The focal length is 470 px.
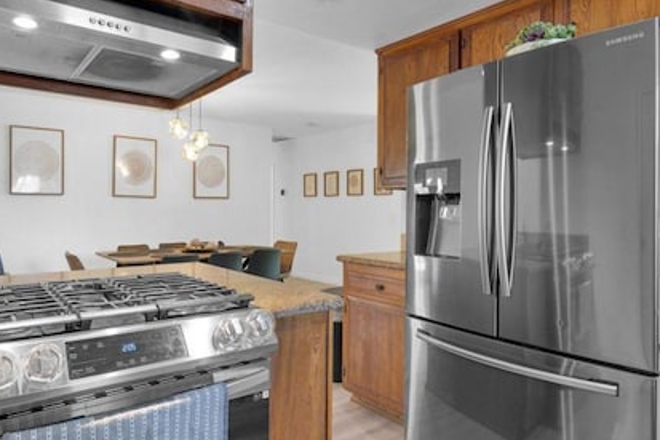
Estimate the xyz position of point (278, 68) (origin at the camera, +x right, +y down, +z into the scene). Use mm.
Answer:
(-509, -1450, 4535)

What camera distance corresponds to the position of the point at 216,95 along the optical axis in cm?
536

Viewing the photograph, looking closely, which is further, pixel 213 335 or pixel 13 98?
pixel 13 98

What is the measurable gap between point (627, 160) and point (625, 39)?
0.38m

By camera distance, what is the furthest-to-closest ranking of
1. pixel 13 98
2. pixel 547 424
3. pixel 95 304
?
1. pixel 13 98
2. pixel 547 424
3. pixel 95 304

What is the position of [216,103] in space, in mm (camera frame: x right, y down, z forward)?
(-1428, -1450, 5776)

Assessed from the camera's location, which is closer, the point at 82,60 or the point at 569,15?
the point at 82,60

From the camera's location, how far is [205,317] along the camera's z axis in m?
1.16

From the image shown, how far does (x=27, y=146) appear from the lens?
507 cm

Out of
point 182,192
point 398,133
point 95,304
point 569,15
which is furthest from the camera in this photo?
point 182,192

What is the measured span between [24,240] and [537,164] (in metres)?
5.39

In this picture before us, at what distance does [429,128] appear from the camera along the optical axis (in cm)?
220

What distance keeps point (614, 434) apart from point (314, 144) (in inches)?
283

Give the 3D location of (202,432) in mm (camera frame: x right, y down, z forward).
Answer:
(-310, 512, 1101)

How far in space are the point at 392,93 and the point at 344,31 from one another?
52 centimetres

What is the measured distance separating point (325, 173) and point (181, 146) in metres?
2.69

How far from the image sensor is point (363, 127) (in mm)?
7578

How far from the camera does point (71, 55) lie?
57.3 inches

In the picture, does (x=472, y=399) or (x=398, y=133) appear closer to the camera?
(x=472, y=399)

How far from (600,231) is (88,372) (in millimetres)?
1585

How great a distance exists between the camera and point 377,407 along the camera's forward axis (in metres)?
2.85

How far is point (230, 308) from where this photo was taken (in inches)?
49.3

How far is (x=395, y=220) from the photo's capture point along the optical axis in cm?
712
